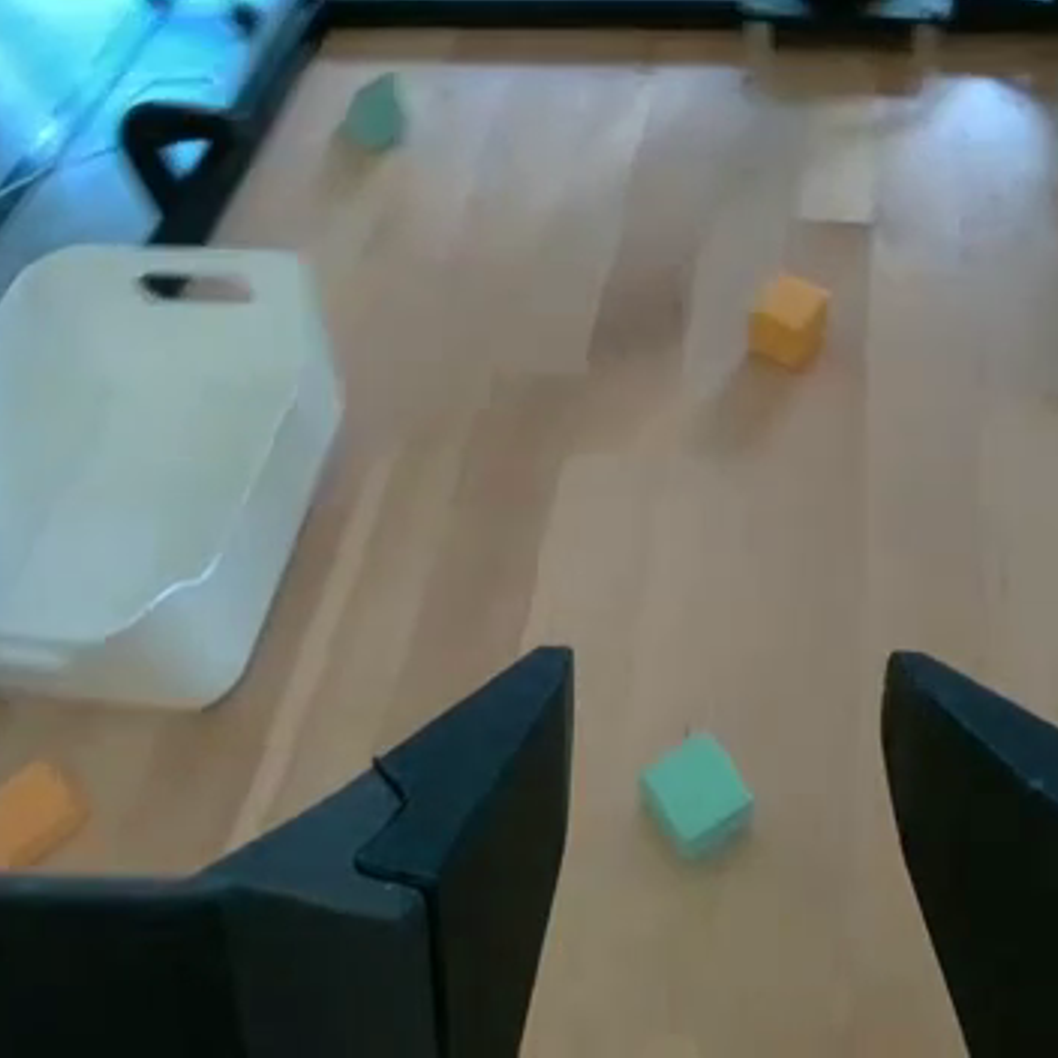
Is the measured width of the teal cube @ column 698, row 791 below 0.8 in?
no

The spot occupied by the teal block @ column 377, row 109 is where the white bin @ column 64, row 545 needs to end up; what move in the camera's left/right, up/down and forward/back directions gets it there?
right: 4.2 in, up: 10.8 in and forward: 6.2 in

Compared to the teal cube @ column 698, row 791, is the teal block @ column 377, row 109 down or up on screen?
up

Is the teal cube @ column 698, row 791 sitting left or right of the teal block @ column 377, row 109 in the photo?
right

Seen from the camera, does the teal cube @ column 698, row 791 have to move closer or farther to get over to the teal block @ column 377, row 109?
farther

